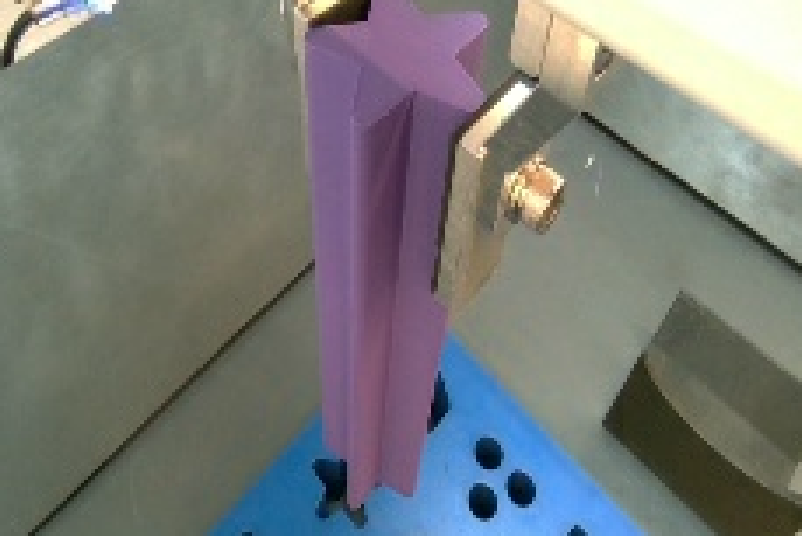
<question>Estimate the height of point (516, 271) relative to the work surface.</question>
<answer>Roughly 0.0 inches.</answer>
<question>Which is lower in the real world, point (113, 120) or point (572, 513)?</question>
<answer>Point (572, 513).</answer>
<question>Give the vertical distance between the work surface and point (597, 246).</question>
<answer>Roughly 0.0 inches.</answer>
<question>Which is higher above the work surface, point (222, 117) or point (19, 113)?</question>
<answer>Point (19, 113).</answer>
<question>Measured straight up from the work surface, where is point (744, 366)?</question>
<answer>Roughly 1.0 inches.</answer>
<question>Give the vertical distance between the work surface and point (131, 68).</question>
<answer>Roughly 5.4 inches.</answer>
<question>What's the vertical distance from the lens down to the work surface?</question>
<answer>Roughly 15.0 inches.</answer>
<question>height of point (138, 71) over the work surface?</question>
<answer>Roughly 5.3 inches.</answer>
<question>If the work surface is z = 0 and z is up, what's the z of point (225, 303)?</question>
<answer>Roughly 0.9 inches.</answer>
